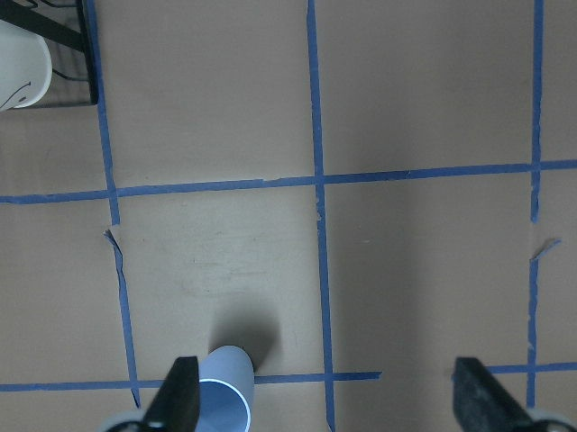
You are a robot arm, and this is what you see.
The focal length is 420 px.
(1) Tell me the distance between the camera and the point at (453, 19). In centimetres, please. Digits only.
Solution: 44.7
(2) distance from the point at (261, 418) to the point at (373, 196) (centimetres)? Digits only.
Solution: 30.4
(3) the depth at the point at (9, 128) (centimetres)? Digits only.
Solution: 47.8
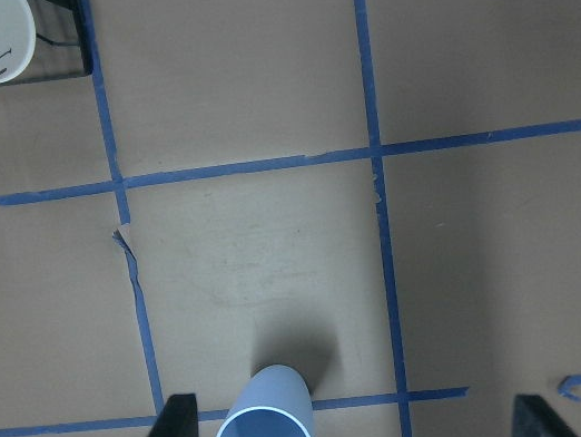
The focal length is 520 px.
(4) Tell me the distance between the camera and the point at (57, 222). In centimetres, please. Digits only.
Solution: 49.8
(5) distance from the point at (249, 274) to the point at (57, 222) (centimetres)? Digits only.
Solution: 18.9
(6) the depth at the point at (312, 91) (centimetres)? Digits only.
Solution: 45.9
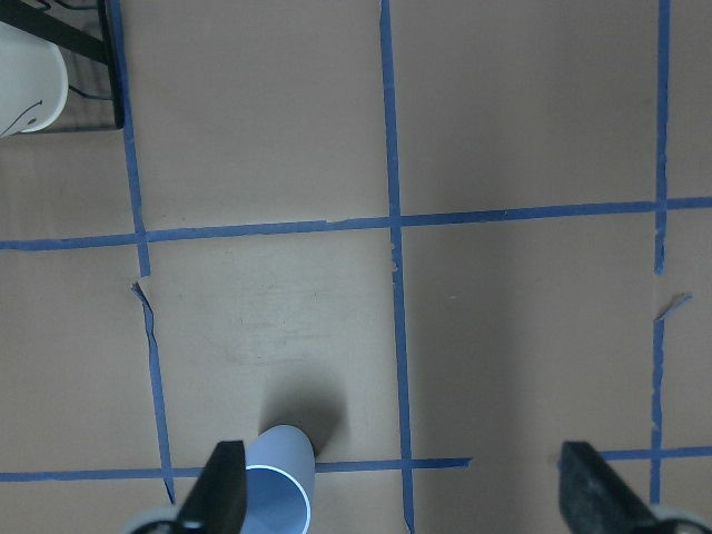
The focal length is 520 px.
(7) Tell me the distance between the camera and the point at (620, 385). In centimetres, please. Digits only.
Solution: 48.9
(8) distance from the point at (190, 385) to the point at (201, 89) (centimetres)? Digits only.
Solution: 28.0
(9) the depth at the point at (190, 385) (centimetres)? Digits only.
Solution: 50.5
